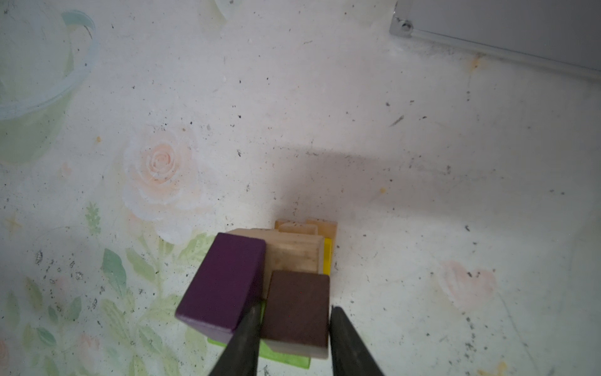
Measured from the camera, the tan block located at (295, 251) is 10.7 cm away.
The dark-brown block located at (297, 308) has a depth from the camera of 9.0 cm.
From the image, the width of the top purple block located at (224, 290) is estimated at 3.2 cm.
